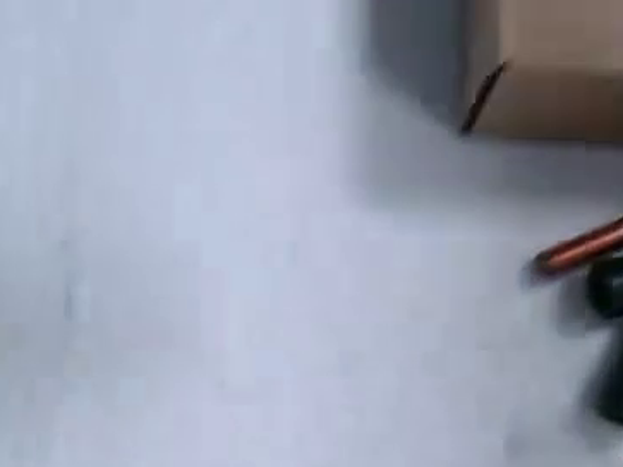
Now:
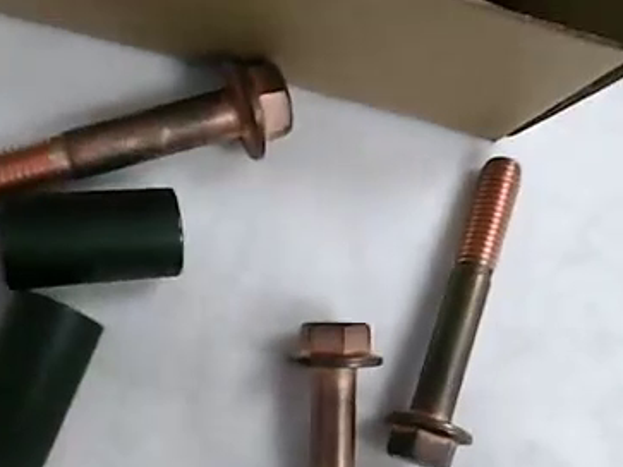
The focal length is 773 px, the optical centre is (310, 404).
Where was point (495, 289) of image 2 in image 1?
out of view
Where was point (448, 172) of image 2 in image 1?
out of view
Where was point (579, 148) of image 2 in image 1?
out of view
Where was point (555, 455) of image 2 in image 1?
out of view
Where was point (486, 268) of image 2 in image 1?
out of view
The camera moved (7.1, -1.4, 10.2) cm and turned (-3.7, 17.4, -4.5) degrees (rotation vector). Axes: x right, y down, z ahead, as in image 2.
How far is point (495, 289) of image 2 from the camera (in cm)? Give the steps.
Match in image 1: out of view, so can't triangulate
Depth: about 20.0 cm
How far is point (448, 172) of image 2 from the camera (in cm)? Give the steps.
Match in image 1: out of view, so can't triangulate
Depth: about 19.8 cm
